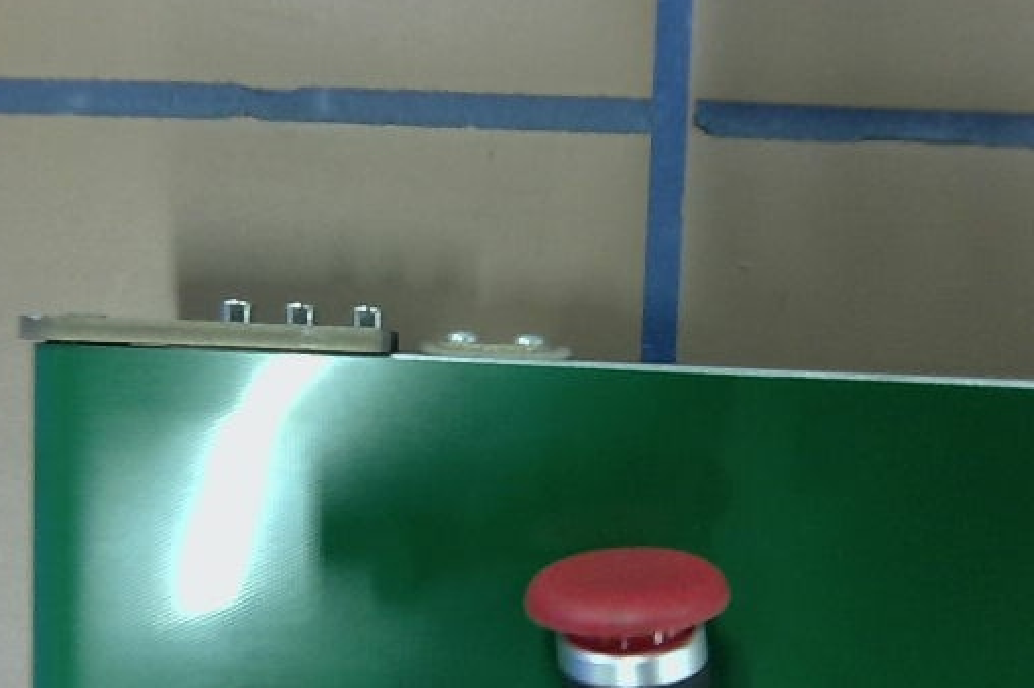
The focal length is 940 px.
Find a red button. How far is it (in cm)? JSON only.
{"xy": [634, 591], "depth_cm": 19.7}
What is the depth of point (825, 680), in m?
0.207
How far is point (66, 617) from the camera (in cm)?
20.7
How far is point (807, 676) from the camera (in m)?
0.207
